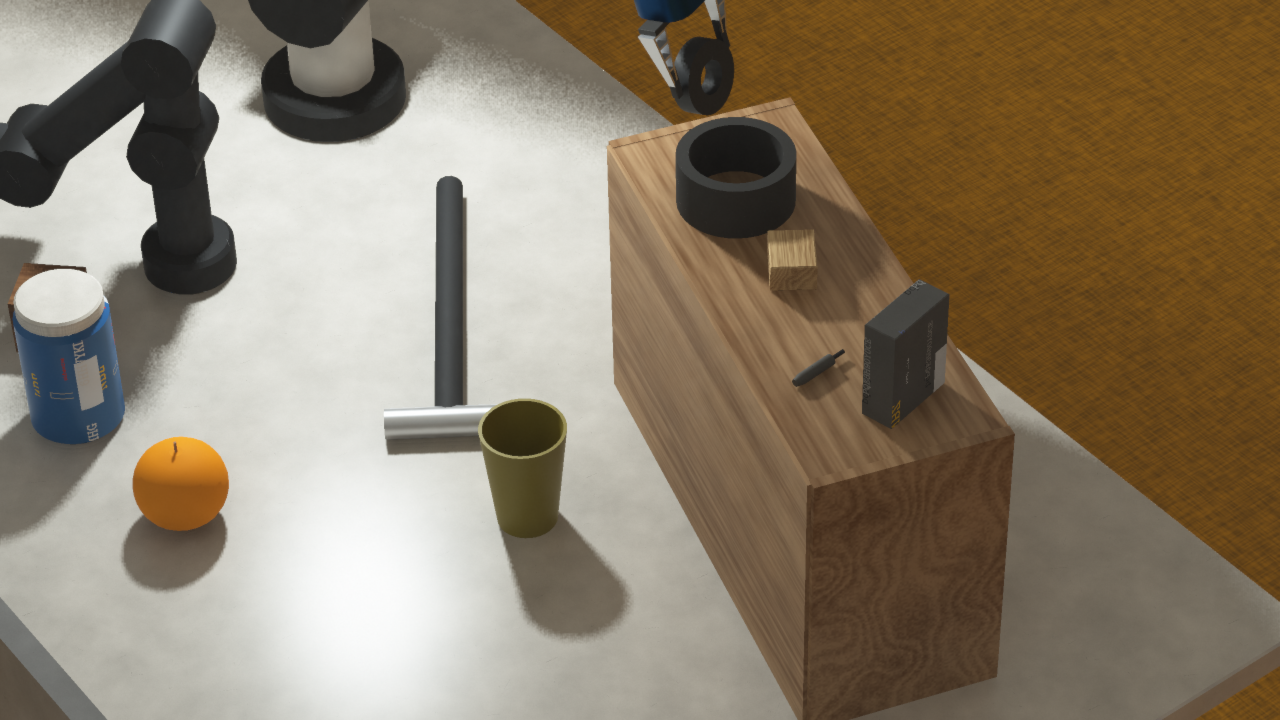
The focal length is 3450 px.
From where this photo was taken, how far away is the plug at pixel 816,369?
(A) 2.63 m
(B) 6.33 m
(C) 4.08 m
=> (A)
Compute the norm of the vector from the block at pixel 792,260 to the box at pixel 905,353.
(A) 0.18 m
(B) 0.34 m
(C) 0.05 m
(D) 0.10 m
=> (A)
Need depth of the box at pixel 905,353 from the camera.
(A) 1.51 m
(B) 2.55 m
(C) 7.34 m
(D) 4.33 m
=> (B)
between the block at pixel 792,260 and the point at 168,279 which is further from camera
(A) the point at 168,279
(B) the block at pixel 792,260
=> (A)
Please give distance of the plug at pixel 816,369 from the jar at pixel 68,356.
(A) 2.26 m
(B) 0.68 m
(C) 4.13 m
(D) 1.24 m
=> (B)
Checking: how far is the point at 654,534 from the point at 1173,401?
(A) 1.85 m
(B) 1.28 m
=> (B)
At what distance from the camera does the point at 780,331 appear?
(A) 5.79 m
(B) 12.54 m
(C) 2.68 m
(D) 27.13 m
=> (C)
